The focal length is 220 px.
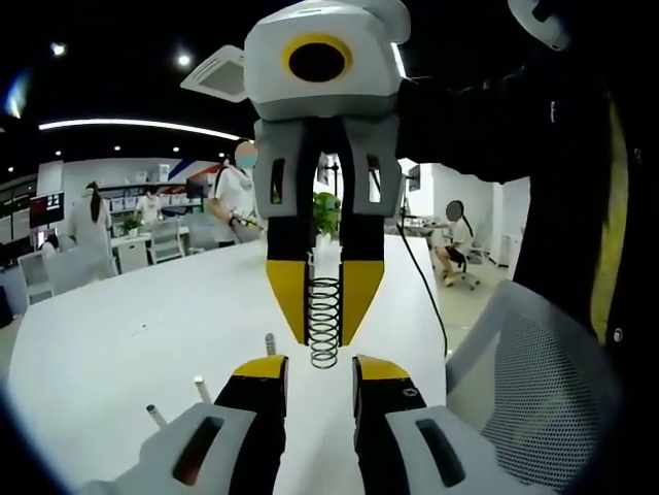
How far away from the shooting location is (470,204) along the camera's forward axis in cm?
413.9

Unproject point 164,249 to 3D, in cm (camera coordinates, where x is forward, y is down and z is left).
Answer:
(238.6, -10.3, 217.6)

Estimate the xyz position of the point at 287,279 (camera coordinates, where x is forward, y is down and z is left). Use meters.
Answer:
(0.107, 0.012, 0.018)

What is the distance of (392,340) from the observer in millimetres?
375

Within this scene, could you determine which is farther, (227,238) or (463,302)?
(463,302)

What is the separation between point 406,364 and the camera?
1.002ft

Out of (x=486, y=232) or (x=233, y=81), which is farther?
(x=486, y=232)

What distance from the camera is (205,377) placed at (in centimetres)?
25.8

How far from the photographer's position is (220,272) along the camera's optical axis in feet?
2.60

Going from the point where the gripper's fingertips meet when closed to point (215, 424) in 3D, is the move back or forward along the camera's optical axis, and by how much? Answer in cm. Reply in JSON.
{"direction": "back", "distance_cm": 6.7}

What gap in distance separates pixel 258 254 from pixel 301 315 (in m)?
1.06

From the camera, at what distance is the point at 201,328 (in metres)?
0.39

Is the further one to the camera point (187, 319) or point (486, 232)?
point (486, 232)

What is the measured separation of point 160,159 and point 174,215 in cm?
164.9

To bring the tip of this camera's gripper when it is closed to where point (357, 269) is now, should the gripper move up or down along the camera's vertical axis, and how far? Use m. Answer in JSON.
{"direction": "up", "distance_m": 0.052}

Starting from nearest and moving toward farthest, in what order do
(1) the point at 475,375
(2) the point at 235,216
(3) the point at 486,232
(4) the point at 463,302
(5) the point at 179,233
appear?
1. (1) the point at 475,375
2. (2) the point at 235,216
3. (4) the point at 463,302
4. (5) the point at 179,233
5. (3) the point at 486,232

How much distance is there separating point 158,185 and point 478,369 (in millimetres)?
6032

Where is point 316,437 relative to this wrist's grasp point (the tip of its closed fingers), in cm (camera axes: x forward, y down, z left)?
(6.6, 14.4, 1.2)

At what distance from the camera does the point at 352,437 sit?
18.1cm

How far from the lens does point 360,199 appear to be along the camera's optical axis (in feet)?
0.35

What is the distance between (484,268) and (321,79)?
192.00 inches

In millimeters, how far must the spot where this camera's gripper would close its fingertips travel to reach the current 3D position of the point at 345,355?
252

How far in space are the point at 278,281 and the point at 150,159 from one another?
617.5 cm

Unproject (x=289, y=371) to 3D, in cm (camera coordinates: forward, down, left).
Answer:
(29.8, 17.6, 5.3)

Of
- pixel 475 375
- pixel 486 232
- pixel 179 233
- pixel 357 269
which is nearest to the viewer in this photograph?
pixel 357 269

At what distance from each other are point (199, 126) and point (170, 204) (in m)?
2.11

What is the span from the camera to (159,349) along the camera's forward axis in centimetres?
29.6
